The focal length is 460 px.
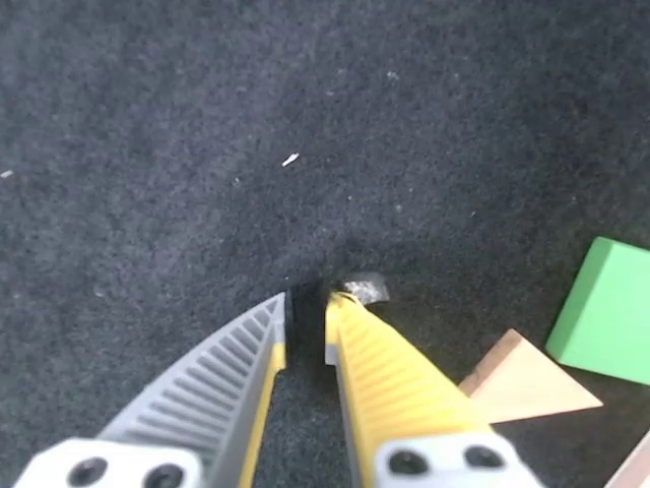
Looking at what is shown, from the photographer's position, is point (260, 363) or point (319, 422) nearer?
point (260, 363)

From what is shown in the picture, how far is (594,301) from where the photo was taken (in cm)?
12.1

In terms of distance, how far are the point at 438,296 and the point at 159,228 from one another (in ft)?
0.250

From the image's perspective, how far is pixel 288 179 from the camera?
0.381ft

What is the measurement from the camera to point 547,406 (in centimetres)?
13.2

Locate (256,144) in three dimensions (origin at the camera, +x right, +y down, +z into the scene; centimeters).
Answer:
(-1.4, -2.3, 11.4)

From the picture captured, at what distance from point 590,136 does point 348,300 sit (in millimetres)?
74

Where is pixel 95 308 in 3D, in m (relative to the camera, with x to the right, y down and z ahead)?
(-0.058, 0.019, 0.123)

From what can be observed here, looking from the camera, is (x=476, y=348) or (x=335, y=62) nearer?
(x=335, y=62)

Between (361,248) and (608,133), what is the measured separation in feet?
0.226

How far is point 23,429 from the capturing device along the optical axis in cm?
13.0

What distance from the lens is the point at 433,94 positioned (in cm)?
11.3

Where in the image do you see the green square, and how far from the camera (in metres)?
(609, 310), 0.122 metres

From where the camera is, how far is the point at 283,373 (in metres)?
0.130

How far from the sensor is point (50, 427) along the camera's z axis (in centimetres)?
13.0

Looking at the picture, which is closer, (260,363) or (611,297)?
(260,363)

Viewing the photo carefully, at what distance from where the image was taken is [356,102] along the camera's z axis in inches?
4.41

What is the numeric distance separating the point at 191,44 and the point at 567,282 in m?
0.115
